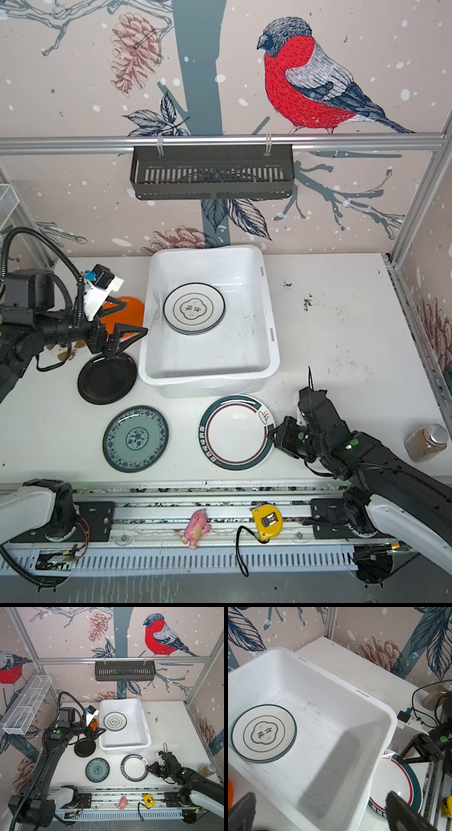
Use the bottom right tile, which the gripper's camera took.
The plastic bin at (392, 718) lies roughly 30.8 centimetres from the fingertips.
